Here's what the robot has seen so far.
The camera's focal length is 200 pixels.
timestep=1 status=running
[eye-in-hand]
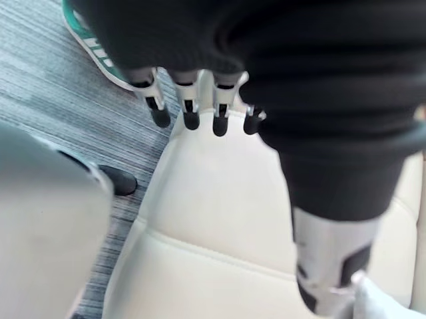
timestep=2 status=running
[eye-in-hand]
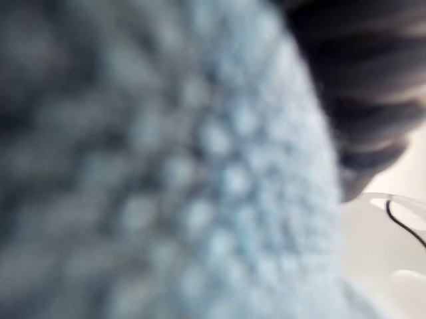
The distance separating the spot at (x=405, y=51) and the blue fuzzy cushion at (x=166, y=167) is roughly 10.6cm.
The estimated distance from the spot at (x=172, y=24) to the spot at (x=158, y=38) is 0.4cm.
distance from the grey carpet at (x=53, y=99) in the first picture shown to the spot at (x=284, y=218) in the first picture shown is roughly 57.2cm
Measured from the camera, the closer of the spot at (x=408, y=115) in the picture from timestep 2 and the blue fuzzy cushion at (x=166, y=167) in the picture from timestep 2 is the blue fuzzy cushion at (x=166, y=167) in the picture from timestep 2.
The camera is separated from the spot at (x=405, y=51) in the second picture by 8.0cm.
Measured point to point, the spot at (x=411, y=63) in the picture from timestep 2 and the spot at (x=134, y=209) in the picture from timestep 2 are 11.8cm apart.
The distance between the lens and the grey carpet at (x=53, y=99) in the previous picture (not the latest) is 47.7cm.
